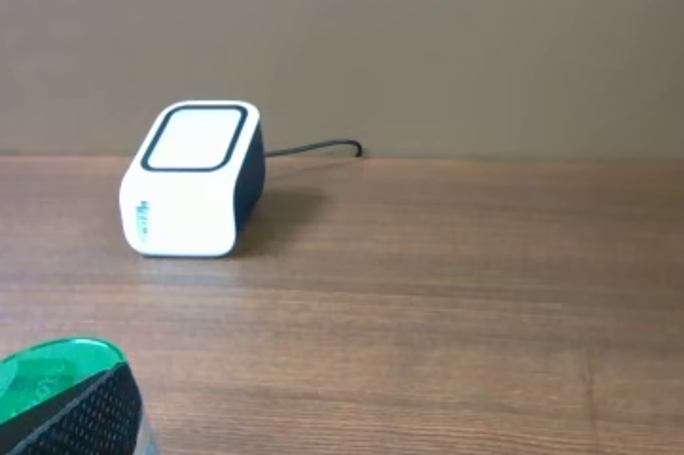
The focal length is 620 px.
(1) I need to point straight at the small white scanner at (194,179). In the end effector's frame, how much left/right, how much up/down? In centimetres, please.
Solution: The gripper should go 18.4 cm left and 12.4 cm down.
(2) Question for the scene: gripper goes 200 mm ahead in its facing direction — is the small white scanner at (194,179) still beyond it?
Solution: Yes.
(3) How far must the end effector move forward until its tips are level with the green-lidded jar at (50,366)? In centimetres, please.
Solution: 12.2 cm or so.
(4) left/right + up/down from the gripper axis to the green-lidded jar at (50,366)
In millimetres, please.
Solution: Aligning the claw with the green-lidded jar at (50,366) in gripper coordinates takes 158 mm left and 104 mm down.
